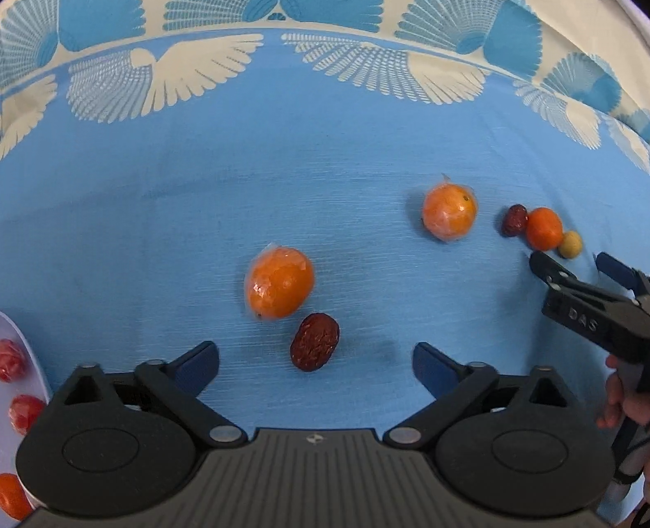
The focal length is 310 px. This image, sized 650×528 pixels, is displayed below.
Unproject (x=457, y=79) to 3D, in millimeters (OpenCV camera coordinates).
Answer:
(169, -235, 310)

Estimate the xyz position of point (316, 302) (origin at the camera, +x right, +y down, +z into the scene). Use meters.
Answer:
(-0.005, 0.022, 0.177)

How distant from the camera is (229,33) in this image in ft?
0.942

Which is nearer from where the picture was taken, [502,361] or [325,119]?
[502,361]

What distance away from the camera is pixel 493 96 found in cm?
30.9

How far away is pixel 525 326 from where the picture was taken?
0.596ft

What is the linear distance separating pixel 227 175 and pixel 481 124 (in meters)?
0.264

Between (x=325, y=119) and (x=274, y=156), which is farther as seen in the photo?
(x=325, y=119)

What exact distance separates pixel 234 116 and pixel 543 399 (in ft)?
0.934

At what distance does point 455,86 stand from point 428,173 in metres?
0.176

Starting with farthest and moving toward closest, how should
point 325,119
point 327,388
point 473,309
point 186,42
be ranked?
point 186,42, point 325,119, point 473,309, point 327,388

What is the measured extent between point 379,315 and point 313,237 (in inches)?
2.53

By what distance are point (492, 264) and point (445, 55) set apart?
0.330 m

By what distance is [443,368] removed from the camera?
111mm

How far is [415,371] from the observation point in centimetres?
13.8

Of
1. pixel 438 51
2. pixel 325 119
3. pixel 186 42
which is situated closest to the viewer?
pixel 325 119

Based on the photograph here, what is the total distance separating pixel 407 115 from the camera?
0.864 ft

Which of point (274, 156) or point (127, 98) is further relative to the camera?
point (127, 98)

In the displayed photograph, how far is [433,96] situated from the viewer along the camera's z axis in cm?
28.5

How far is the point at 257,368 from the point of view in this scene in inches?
6.19

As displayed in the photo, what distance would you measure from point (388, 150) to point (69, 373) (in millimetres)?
291

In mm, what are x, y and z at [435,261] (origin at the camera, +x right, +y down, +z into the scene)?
(75, -2, 198)

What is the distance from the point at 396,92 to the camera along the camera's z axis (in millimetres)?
279
